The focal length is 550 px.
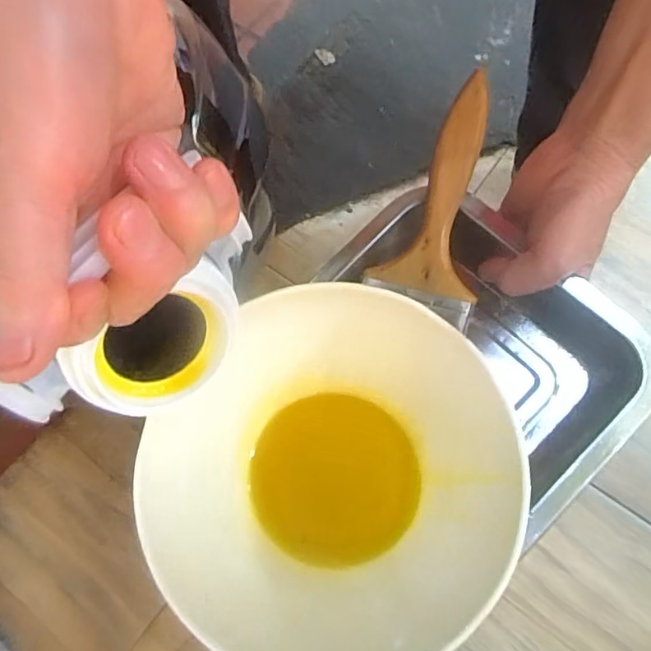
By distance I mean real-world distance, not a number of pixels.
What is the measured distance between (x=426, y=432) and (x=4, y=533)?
1.687ft

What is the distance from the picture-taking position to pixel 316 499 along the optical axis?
32.8cm

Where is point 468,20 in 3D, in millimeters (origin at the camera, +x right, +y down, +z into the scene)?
(186, -397, 735)

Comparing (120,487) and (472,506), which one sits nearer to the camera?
(472,506)

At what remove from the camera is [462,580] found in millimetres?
247

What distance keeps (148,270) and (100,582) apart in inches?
20.74

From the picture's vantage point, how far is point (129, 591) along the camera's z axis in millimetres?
549

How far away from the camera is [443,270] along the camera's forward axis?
1.087 ft

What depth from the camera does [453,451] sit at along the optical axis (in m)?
0.296

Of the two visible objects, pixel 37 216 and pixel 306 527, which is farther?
pixel 306 527

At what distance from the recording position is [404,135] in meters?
0.714

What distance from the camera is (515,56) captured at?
0.732 meters

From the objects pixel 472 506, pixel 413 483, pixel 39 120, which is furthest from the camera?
pixel 413 483

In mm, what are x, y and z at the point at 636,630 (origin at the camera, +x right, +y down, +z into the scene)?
(301, 295, 532)

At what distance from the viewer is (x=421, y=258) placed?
332 mm

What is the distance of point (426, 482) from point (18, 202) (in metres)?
0.248

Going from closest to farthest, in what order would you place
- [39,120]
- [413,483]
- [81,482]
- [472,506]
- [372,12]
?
[39,120], [472,506], [413,483], [81,482], [372,12]

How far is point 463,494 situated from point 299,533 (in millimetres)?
99

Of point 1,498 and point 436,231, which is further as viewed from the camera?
point 1,498

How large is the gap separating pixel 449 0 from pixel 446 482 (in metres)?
0.674

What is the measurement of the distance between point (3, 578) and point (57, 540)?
0.066 m

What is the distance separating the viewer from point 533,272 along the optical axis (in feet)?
1.021

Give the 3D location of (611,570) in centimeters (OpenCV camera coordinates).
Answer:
(29.1, 24.9, 56.0)
